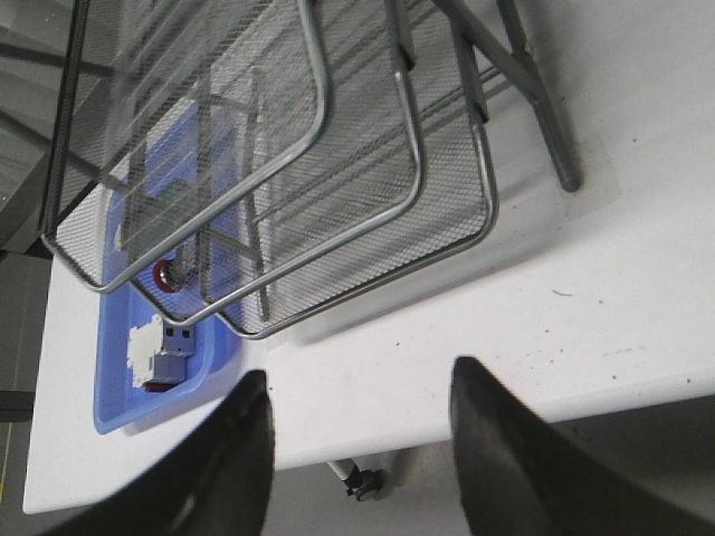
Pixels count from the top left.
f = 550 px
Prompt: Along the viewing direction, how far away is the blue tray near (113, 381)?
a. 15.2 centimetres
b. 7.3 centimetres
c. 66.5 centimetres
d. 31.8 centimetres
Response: c.

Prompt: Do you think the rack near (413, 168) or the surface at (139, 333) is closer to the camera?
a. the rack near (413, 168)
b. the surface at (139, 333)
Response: a.

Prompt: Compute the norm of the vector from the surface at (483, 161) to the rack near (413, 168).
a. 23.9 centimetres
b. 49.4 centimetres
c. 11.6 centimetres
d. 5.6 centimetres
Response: d.

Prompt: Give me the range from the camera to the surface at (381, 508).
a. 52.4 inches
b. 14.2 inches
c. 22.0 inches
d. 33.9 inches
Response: a.

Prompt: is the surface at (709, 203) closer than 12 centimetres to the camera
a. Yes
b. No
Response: b.

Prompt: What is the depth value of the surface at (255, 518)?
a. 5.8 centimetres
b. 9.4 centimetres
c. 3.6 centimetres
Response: b.

